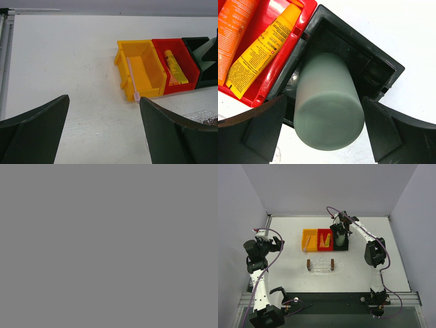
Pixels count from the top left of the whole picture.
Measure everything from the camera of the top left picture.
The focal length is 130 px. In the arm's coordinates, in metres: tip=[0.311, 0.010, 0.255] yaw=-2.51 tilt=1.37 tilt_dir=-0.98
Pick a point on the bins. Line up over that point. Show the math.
Bins: at (139, 71)
Where the gripper would land: (91, 130)
Offset right in the image: about 0.151 m
Offset up in the image: about 0.197 m
Image right, in the arm's axes = (cos(yaw), sin(yaw)) = (cos(-2.51), sin(-2.51)) = (-0.807, -0.590)
Image up, in the arm's axes = (-sin(yaw), cos(yaw)) = (0.590, -0.807)
Move = offset right * image right + offset up * image up = 0.151 * (-0.807, -0.590) + 0.197 * (0.590, -0.807) = (-0.006, -0.248) m
Goal = tip + move = (0.311, 0.010) + (-0.006, -0.248) = (0.305, -0.238) m
Distance to move = sqrt((-0.006)^2 + (-0.248)^2) = 0.248 m
Already lined up (within 0.02 m)? 0.248 >= 0.02, so no
